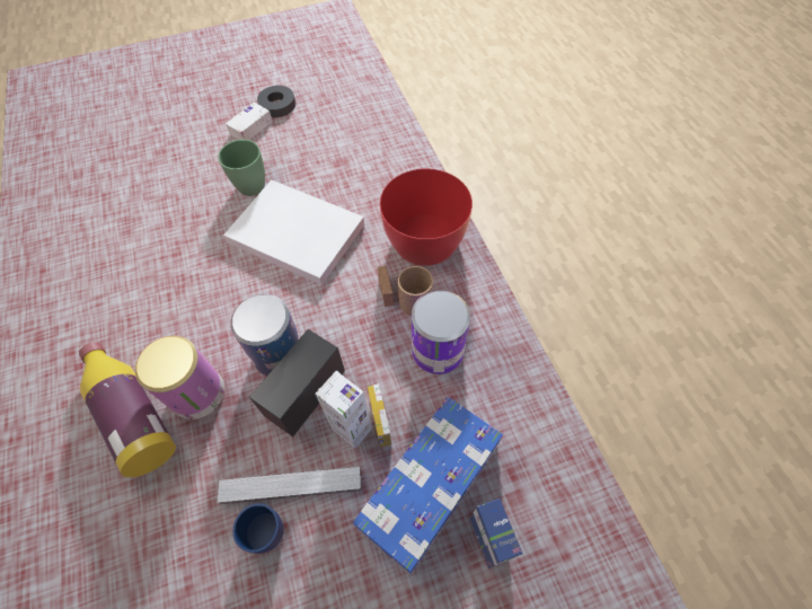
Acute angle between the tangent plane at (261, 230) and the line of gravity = 90 deg
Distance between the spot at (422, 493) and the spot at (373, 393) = 13.7 centimeters
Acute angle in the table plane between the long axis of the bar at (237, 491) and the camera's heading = 87 deg
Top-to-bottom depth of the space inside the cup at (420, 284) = 5.6 centimeters
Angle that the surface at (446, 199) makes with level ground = 78 deg
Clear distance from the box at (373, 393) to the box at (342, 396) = 0.5 centimeters
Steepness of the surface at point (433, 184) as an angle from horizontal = 83 deg
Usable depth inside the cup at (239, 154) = 7.1 centimeters
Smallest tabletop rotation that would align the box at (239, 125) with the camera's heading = 39 deg
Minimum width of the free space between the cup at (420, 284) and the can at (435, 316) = 2.6 centimeters
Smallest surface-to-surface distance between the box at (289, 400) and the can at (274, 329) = 0.7 centimeters
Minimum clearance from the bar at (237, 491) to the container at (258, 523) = 1.3 centimeters
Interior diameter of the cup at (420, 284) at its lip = 4.6 centimeters
